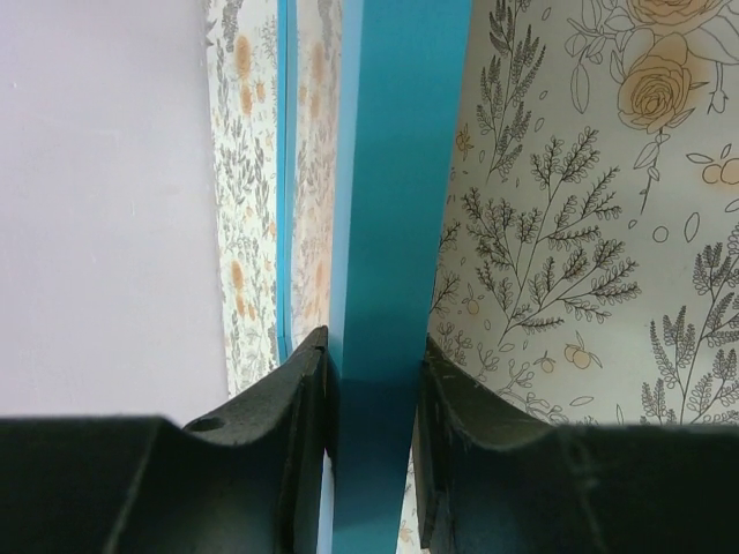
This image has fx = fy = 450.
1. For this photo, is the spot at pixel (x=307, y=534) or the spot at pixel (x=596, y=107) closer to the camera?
The spot at pixel (x=307, y=534)
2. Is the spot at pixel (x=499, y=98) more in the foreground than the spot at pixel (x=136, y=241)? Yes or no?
Yes
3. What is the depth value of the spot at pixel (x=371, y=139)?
~85 mm
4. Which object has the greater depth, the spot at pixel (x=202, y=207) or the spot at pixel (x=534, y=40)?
The spot at pixel (x=202, y=207)
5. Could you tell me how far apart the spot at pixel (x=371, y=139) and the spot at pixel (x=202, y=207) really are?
~579 mm
